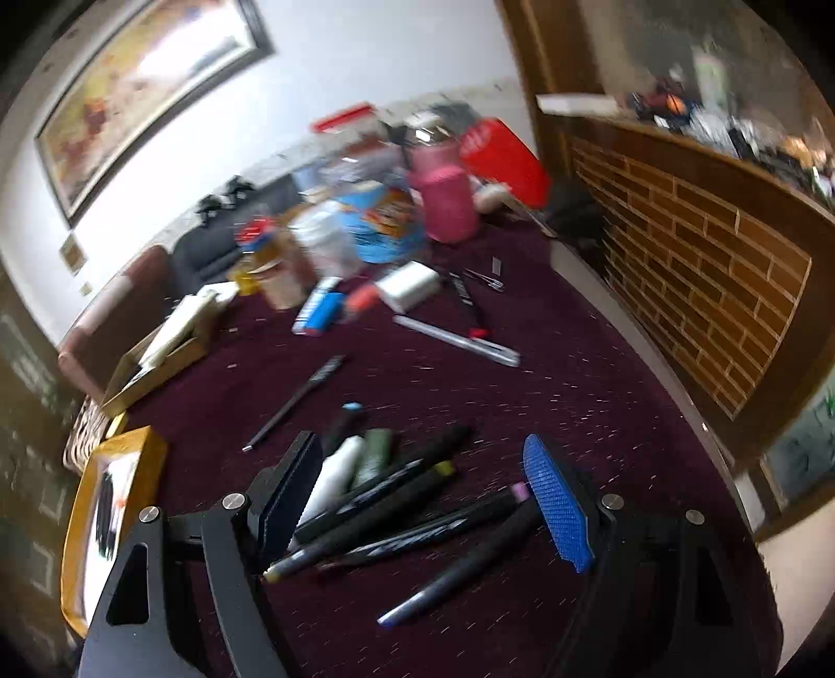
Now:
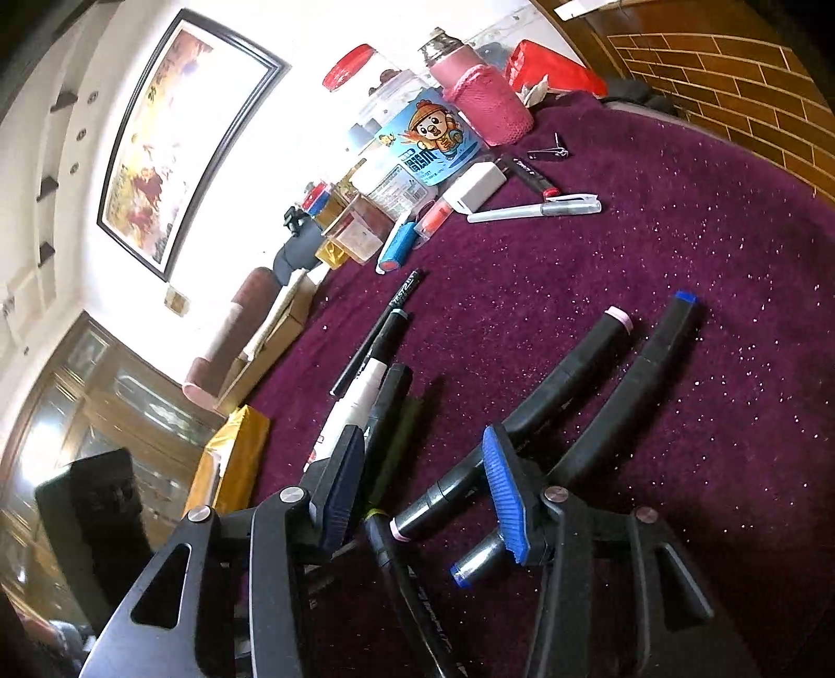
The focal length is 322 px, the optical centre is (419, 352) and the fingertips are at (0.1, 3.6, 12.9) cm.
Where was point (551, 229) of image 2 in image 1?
[470, 365]
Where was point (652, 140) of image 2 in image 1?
[578, 319]
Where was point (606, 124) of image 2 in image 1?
[546, 282]
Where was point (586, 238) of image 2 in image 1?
[497, 387]
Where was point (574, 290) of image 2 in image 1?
[479, 432]
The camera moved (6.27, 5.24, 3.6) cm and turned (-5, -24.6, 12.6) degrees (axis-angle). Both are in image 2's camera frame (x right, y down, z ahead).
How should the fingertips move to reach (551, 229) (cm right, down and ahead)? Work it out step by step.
In image 1: (470, 365)
Lens distortion: too large to triangulate
Estimated depth ≈ 19.6 cm
Right of the camera ≈ 9.1 cm
Down from the camera ≈ -8.5 cm
From the fingertips = (right, down, depth) - fingertips = (9.1, -8.5, 19.6) - (0.1, 3.6, 12.9) = (9.0, -12.1, 6.7) cm
Is that point where the fingertips would close? no
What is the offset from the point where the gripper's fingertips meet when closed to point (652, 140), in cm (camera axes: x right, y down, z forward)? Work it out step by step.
In image 1: (578, 319)
Lens distortion: too large to triangulate
Estimated depth ≈ 12.7 cm
Right of the camera ≈ 14.7 cm
Down from the camera ≈ -13.4 cm
From the fingertips = (right, down, depth) - fingertips = (14.7, -13.4, 12.7) - (0.1, 3.6, 12.9) = (14.6, -17.0, -0.2) cm
Is that point where the fingertips would close? no
